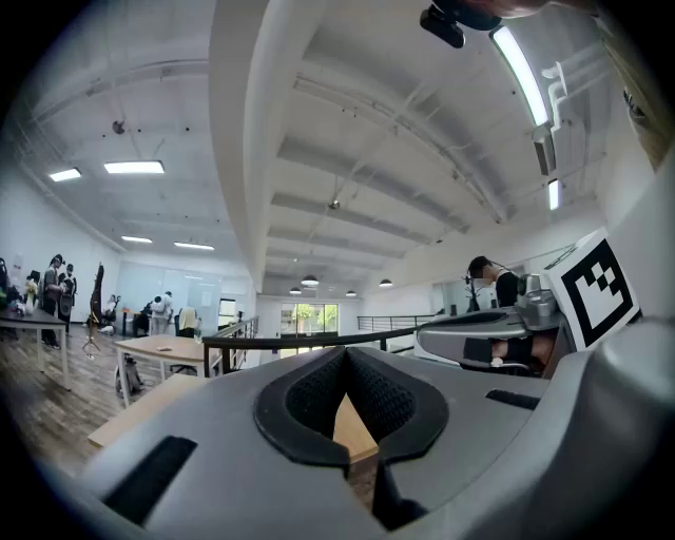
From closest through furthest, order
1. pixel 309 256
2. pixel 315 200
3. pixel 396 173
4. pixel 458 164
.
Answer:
pixel 458 164, pixel 396 173, pixel 315 200, pixel 309 256

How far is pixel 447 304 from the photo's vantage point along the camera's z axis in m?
5.986

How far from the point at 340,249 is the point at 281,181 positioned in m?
3.185

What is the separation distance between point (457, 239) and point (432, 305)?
8.869ft

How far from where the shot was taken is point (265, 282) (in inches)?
259.14

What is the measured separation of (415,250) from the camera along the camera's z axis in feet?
20.217

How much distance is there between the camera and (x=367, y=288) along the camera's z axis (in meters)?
7.763

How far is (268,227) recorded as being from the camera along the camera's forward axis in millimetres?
4399

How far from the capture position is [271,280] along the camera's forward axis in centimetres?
669.3

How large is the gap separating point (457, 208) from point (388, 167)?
7.906ft

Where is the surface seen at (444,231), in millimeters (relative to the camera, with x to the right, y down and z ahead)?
(3530, -1307, 4818)

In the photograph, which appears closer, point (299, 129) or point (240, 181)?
point (240, 181)

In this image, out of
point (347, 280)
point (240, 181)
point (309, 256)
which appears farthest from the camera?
point (347, 280)

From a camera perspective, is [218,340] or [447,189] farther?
[447,189]

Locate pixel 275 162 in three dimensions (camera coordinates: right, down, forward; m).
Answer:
(-1.159, -1.905, 2.417)

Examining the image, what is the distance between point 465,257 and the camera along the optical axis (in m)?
4.419

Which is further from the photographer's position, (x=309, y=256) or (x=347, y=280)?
(x=347, y=280)

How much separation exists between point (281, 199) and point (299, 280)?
13.897 feet

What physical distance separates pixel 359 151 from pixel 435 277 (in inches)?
193.82

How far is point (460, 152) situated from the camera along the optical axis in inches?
69.96

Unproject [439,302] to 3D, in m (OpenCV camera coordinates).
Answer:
(4.134, 1.368, 6.039)

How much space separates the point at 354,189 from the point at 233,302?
521.1 centimetres

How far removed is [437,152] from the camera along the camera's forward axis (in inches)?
69.83
